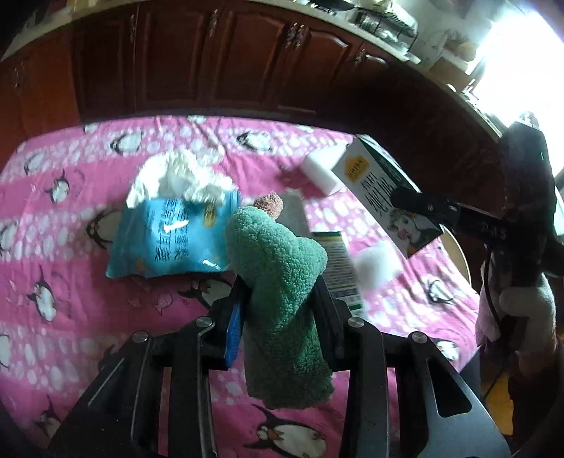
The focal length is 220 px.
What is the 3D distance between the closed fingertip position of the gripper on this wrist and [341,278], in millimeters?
85

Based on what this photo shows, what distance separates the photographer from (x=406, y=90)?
3.473 feet

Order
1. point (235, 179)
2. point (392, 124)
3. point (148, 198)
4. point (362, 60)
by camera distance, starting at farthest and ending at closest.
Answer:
point (392, 124) → point (362, 60) → point (235, 179) → point (148, 198)

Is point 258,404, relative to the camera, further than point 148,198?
No

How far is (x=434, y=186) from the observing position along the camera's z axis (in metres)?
1.04

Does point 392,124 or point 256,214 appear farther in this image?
point 392,124

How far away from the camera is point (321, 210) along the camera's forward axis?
268 mm

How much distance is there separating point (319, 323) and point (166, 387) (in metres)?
0.12

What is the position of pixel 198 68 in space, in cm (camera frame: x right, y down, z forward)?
(-41.5, -83.9, 83.3)

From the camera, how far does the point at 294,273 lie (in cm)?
10.1

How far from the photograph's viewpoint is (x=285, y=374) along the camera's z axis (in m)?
0.09

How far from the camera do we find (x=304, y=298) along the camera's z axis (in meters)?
0.10

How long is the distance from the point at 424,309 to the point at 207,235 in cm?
27.6

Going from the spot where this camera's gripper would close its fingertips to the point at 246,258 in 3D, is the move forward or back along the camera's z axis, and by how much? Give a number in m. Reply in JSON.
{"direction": "back", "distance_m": 0.020}

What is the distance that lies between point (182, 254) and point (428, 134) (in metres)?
1.45

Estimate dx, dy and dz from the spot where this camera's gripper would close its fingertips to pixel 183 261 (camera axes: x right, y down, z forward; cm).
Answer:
(-7.2, -1.1, 2.2)

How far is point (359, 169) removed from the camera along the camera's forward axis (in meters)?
0.19

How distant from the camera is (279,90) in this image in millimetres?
1097

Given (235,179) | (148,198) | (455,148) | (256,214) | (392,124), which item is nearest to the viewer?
(256,214)

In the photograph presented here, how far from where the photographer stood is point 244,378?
0.476 ft

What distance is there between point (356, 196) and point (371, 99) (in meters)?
1.52

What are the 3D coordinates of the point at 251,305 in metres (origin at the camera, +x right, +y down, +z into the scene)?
(-0.013, 0.037, 0.104)

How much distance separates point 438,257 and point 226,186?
0.34 meters

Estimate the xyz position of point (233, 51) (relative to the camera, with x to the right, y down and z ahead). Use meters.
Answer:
(-0.229, -0.908, 0.807)

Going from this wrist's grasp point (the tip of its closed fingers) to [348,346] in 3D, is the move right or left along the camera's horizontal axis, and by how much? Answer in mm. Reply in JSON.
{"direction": "right", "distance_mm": 25}

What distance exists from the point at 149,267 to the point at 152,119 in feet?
0.87

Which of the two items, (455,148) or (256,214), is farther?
(455,148)
